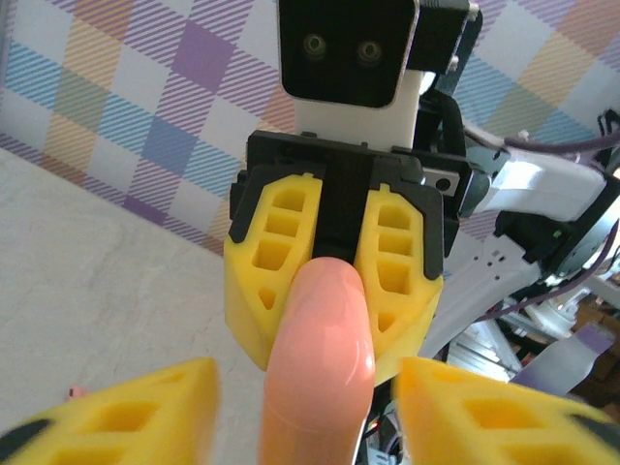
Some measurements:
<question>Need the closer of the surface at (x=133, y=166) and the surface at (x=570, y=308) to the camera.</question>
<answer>surface at (x=133, y=166)</answer>
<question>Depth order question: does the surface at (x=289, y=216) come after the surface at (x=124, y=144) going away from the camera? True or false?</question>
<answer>false</answer>
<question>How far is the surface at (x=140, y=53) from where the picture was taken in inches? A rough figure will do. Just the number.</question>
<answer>26</answer>
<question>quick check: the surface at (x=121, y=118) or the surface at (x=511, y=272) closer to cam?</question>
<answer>surface at (x=511, y=272)</answer>
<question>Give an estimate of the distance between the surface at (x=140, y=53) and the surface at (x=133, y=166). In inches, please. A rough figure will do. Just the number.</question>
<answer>8</answer>
